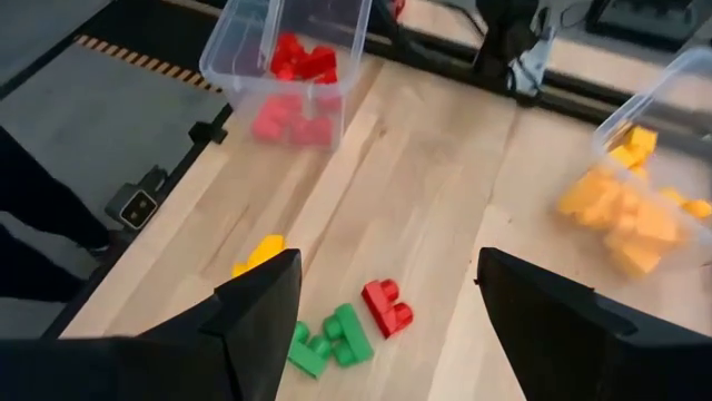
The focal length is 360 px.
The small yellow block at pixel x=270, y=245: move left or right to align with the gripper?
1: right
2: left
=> 1
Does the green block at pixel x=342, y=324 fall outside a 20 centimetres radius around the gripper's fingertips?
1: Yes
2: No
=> 1
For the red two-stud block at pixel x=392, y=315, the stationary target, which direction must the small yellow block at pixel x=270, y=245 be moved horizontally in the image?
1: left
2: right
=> 2
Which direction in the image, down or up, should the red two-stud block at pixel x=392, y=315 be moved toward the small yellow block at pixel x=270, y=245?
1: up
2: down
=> 1
